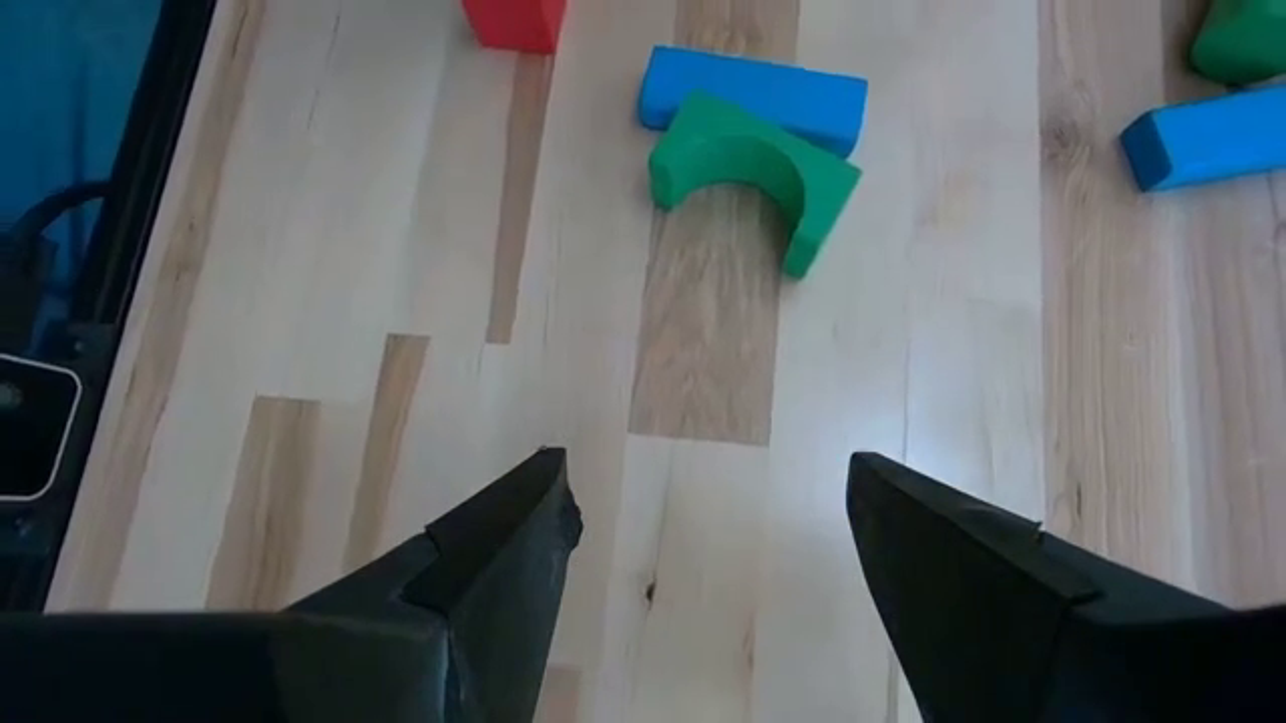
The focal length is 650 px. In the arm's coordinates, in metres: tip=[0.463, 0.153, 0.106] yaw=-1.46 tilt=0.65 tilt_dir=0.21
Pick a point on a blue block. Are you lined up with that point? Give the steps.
Blue block: at (810, 101)
Where the gripper would land if lowered vertically: (715, 510)
Offset right in the picture: about 0.035 m
Offset up in the picture: about 0.134 m
Picture right, in the arm's axes = (cos(yaw), sin(yaw)) = (cos(-1.46), sin(-1.46)) = (0.111, -0.994)
Picture up, in the arm's axes = (-sin(yaw), cos(yaw)) = (0.994, 0.111)
Move = offset right * picture right + offset up * picture up = 0.035 * (0.111, -0.994) + 0.134 * (0.994, 0.111) = (0.137, -0.020) m
Target = tip + move = (0.463, 0.153) + (0.137, -0.020) = (0.600, 0.133) m
Distance to move = sqrt(0.137^2 + (-0.020)^2) = 0.138 m
Lined up (within 0.02 m)? 0.138 >= 0.02, so no
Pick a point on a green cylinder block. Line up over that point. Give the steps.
Green cylinder block: at (1238, 49)
Where the gripper would land if lowered vertically: (715, 510)
Offset right in the picture: about 0.179 m
Offset up in the picture: about 0.150 m
Picture right, in the arm's axes = (cos(yaw), sin(yaw)) = (cos(-1.46), sin(-1.46)) = (0.111, -0.994)
Picture up, in the arm's axes = (-sin(yaw), cos(yaw)) = (0.994, 0.111)
Move = offset right * picture right + offset up * picture up = 0.179 * (0.111, -0.994) + 0.150 * (0.994, 0.111) = (0.169, -0.161) m
Target = tip + move = (0.463, 0.153) + (0.169, -0.161) = (0.632, -0.008) m
Distance to move = sqrt(0.169^2 + (-0.161)^2) = 0.233 m
Lined up before the move (within 0.02 m)? 0.233 >= 0.02, so no
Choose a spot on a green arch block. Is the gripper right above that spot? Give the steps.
Green arch block: at (720, 147)
Where the gripper would land if lowered vertically: (715, 510)
Offset right in the picture: about 0.003 m
Offset up in the picture: about 0.111 m
Picture right, in the arm's axes = (cos(yaw), sin(yaw)) = (cos(-1.46), sin(-1.46)) = (0.111, -0.994)
Picture up, in the arm's axes = (-sin(yaw), cos(yaw)) = (0.994, 0.111)
Move = offset right * picture right + offset up * picture up = 0.003 * (0.111, -0.994) + 0.111 * (0.994, 0.111) = (0.111, 0.009) m
Target = tip + move = (0.463, 0.153) + (0.111, 0.009) = (0.574, 0.162) m
Distance to move = sqrt(0.111^2 + 0.009^2) = 0.111 m
Lined up (within 0.02 m)? 0.111 >= 0.02, so no
